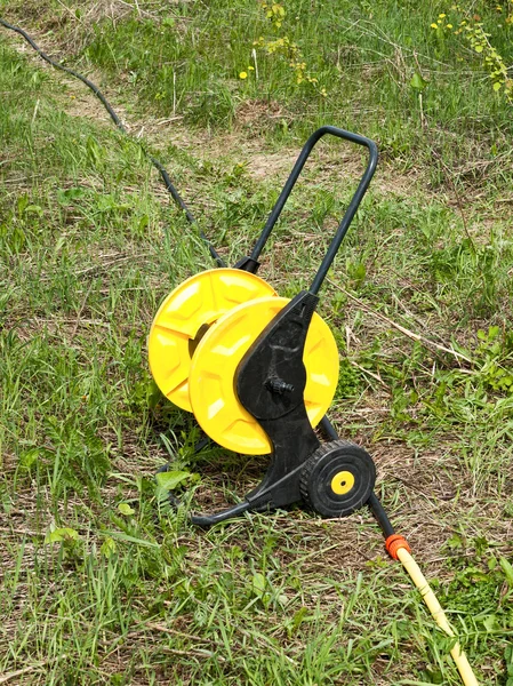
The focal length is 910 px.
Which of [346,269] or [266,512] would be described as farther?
[346,269]

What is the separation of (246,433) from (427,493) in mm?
635

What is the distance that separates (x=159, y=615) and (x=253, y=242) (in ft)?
7.31

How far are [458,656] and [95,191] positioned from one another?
2.94 m

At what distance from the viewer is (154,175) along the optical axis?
15.8 ft

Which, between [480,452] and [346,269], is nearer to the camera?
[480,452]

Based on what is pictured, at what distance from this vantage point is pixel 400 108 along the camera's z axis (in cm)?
521

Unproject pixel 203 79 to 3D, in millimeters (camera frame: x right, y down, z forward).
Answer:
(-332, -1666, 5758)

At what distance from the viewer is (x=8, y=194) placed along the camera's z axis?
4262 millimetres

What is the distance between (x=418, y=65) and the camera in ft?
16.4

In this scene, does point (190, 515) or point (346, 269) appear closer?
point (190, 515)

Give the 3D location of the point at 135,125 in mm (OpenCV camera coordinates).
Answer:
(-751, -1349, 5641)

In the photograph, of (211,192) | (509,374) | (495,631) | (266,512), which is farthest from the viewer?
(211,192)

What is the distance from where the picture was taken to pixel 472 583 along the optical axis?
2471 millimetres

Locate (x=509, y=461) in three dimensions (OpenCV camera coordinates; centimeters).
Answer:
(81, 38, 293)

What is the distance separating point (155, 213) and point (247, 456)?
5.60ft

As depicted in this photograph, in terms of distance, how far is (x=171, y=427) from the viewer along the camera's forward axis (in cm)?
307

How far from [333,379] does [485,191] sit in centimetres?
225

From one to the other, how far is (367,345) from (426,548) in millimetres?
1076

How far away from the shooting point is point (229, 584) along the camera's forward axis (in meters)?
2.40

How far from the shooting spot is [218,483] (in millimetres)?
2889

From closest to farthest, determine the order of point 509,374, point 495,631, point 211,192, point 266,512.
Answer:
point 495,631 → point 266,512 → point 509,374 → point 211,192

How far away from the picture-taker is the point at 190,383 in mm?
2551
